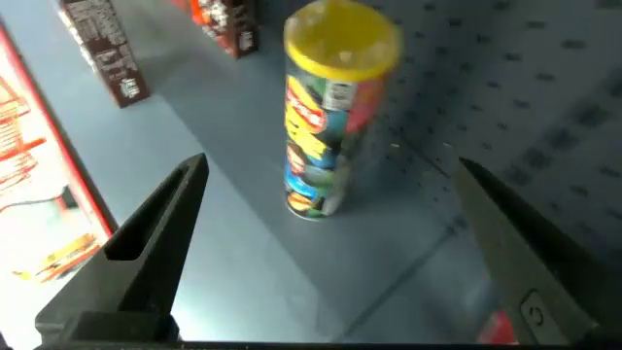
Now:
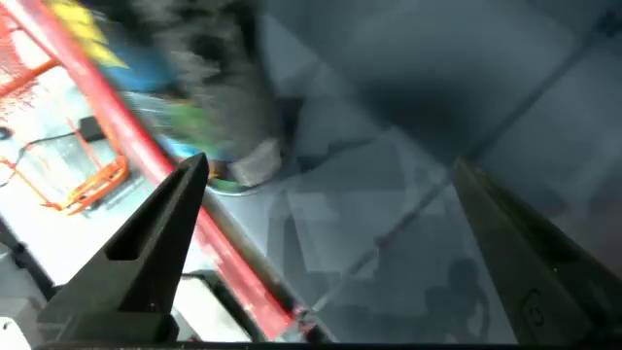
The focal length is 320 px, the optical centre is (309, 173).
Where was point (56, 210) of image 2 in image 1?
[24, 278]
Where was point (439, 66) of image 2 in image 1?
[357, 235]
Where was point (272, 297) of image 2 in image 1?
out of view
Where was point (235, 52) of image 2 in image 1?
moved
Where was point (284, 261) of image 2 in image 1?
out of view
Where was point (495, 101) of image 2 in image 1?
[393, 266]
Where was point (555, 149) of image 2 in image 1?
[429, 306]
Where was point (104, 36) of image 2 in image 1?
moved
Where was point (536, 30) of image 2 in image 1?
[427, 210]
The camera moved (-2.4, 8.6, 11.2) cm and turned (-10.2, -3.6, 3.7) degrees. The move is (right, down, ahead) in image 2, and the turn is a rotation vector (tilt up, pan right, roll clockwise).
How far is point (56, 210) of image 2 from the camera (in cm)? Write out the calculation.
In image 1: (24, 278)
Lens distortion: small
Corrected for the turn = (24, 278) rotated by (10.2, 3.6, -3.7) degrees = (74, 230)
Disparity in y = 230 - 210 = 20 px
Pixels from centre = 230 - 173 = 57 px
Depth = (focal length * move down - pixels from centre * move ahead) / disparity = (320 * 8.6 - 57 * 11.2) / 20 = (2752 - 638.4) / 20 = 2113.6 / 20 = 105.7 cm
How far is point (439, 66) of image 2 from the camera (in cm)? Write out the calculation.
In image 1: (357, 235)
Lens distortion: small
Corrected for the turn = (357, 235) rotated by (10.2, 3.6, -3.7) degrees = (379, 174)
Disparity in y = 174 - 66 = 108 px
Pixels from centre = 174 - 173 = 1 px
Depth = (focal length * move down - pixels from centre * move ahead) / disparity = (320 * 8.6 - 1 * 11.2) / 108 = (2752 - 11.2) / 108 = 2740.8 / 108 = 25.4 cm
